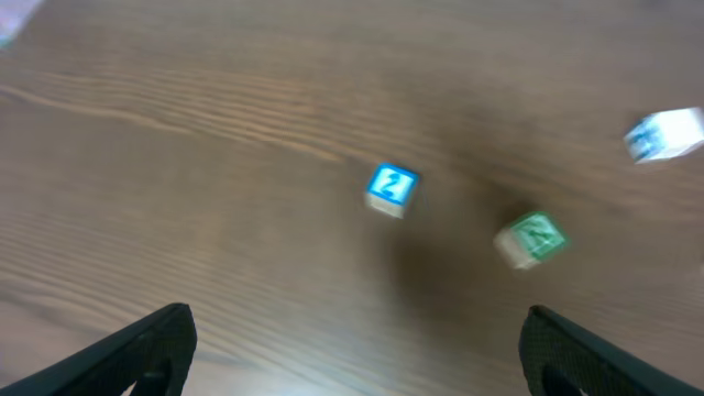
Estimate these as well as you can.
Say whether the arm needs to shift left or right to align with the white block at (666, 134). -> Right.
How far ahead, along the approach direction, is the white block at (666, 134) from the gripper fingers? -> 19.9 cm.
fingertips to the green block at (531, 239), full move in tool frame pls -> Right: 12.6 cm, down: 6.5 cm and forward: 14.5 cm.
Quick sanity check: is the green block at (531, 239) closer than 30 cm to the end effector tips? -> Yes.
